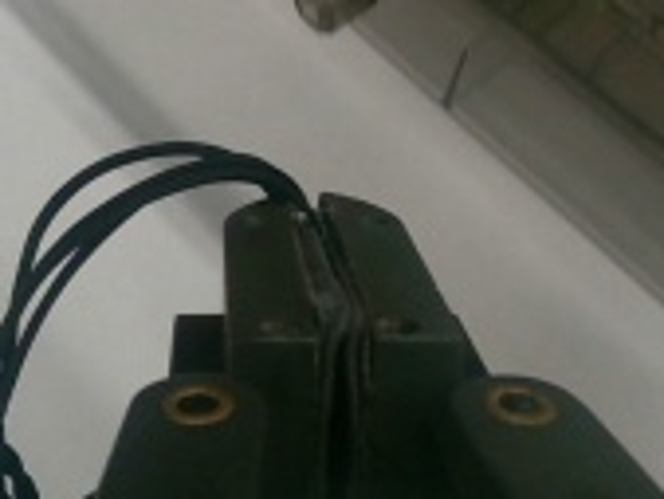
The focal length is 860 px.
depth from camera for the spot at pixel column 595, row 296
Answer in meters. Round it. 0.21
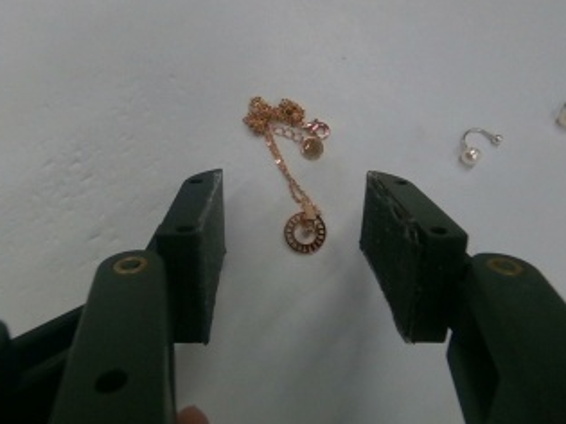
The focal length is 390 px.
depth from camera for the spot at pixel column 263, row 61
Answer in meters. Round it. 0.13
